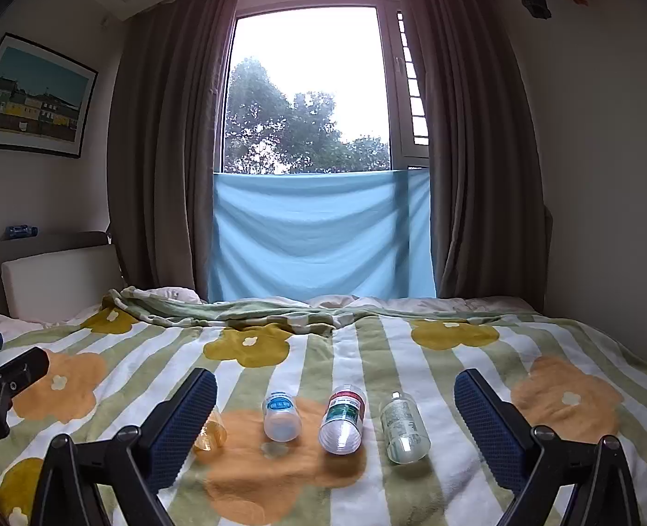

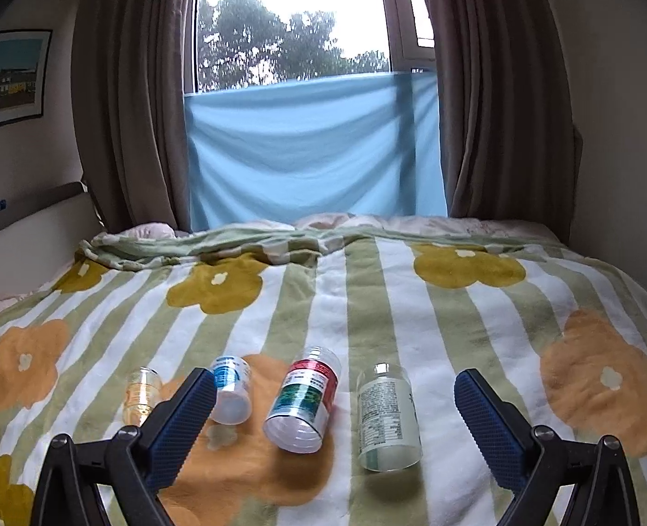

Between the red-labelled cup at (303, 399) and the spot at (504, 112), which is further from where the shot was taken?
The spot at (504, 112)
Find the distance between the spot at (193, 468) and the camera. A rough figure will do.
Approx. 0.23m
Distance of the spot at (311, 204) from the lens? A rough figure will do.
Approx. 1.16m
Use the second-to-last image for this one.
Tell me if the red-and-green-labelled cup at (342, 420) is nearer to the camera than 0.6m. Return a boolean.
True
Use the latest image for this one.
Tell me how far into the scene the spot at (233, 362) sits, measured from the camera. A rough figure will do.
Approx. 0.33m
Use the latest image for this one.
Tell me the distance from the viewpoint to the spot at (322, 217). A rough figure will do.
Approx. 0.93m
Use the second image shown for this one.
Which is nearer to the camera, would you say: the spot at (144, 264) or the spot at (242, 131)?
The spot at (144, 264)
